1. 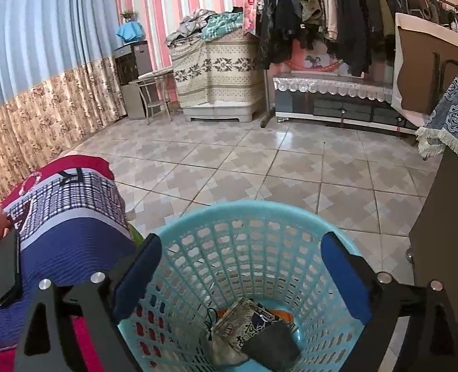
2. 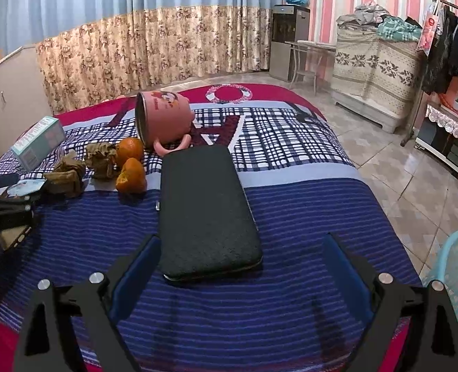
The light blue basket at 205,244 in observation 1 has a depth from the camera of 0.282 m.
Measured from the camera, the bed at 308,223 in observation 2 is 0.181 m away.
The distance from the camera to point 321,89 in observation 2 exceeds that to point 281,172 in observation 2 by 1.874 m.
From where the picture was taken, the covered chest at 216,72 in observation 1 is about 1.642 m away.
